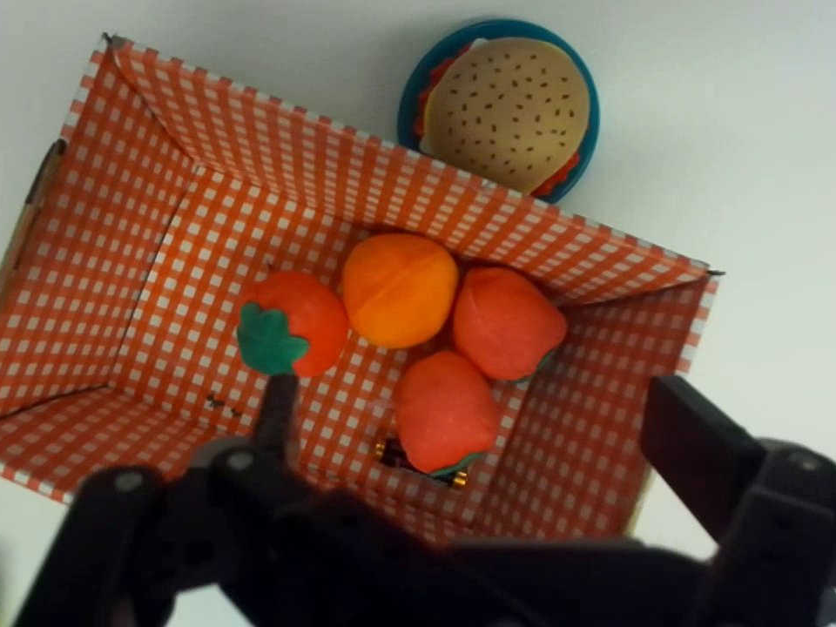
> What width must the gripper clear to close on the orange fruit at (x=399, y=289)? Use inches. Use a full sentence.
The real width of the orange fruit at (x=399, y=289) is roughly 2.2 inches.
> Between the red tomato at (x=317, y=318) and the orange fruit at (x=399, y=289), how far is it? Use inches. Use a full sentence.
The segment joining the orange fruit at (x=399, y=289) and the red tomato at (x=317, y=318) has a length of 1.6 inches.
